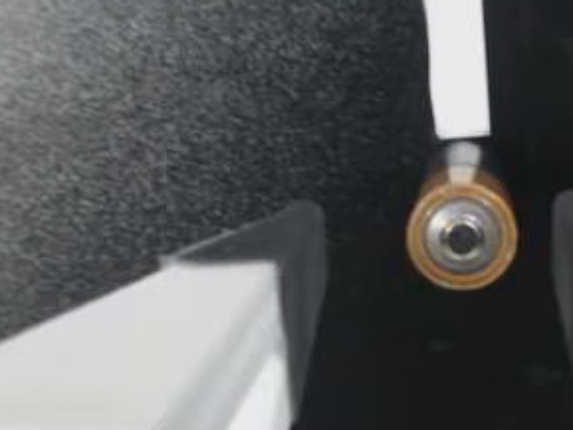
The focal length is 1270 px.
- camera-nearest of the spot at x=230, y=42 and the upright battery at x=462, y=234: upright battery at x=462, y=234
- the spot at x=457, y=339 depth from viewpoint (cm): 20.8
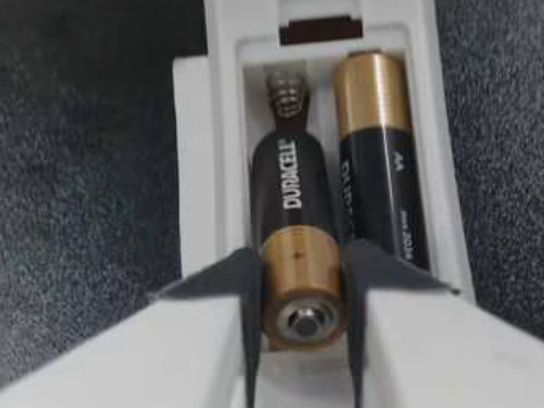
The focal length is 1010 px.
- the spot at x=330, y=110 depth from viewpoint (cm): 19.7
